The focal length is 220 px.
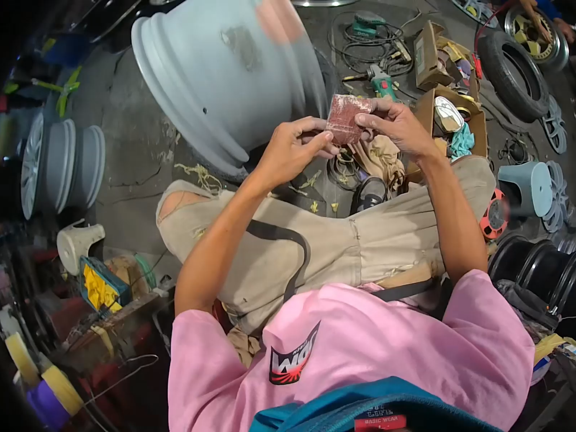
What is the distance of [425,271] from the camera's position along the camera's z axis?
1.118ft

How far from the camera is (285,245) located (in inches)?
16.48

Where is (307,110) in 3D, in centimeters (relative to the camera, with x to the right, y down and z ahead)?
(3.2, -19.5, 37.5)

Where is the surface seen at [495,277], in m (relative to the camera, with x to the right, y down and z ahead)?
(0.928, 0.272, 0.635)

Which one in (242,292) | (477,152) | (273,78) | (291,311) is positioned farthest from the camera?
(477,152)

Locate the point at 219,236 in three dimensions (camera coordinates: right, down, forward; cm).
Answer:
(-10.1, 3.0, 31.1)

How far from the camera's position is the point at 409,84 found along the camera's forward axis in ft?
2.156

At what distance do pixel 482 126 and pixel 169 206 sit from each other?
980 mm

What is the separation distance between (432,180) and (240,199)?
0.981 feet

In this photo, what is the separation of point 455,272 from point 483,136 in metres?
0.626

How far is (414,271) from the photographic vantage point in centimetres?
34.4

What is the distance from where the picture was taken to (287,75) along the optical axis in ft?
0.969

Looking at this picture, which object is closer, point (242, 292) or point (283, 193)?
point (242, 292)

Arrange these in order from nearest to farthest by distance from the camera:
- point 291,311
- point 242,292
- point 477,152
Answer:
point 291,311
point 242,292
point 477,152

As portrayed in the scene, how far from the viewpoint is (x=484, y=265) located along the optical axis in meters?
0.258

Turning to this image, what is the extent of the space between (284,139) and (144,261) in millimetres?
885

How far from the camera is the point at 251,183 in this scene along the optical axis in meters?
0.303

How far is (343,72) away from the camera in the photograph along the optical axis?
0.685 m

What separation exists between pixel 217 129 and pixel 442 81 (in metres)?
0.765

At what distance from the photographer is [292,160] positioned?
0.301 m

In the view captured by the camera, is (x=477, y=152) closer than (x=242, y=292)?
No

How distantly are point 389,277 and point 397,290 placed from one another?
0.044 m

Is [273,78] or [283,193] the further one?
[283,193]
